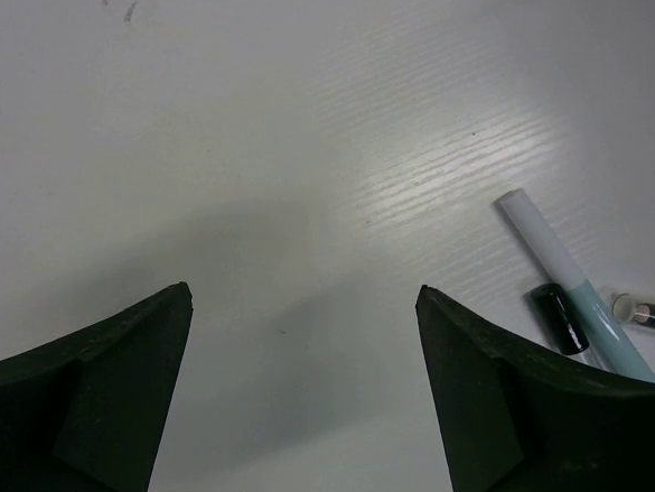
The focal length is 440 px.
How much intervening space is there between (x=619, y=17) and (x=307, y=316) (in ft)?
0.715

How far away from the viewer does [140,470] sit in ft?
0.363

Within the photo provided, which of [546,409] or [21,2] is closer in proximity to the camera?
[546,409]

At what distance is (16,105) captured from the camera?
222 millimetres

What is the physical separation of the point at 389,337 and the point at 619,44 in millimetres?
189

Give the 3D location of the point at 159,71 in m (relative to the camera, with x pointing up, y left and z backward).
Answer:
(0.089, 0.086, -0.220)

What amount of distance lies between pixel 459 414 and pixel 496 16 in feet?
0.652

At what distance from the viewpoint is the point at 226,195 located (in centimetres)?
22.4

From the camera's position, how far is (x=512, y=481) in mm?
77

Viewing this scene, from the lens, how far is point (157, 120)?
22.2 cm

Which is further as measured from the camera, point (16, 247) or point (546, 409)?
point (16, 247)

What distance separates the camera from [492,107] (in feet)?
0.725

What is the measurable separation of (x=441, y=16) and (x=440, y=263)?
0.125 m

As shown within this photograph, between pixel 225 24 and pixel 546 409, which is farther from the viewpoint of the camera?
pixel 225 24

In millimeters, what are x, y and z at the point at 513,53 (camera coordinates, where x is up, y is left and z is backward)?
(97, -94, -219)

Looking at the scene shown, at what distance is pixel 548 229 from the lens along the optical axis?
22.1 cm

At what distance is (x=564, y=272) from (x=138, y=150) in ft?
0.736

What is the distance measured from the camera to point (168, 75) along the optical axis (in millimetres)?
221

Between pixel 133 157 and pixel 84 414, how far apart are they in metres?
0.167

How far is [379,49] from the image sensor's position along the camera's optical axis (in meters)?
0.219

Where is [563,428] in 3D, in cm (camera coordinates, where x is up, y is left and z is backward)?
(-2.5, -3.3, -6.1)
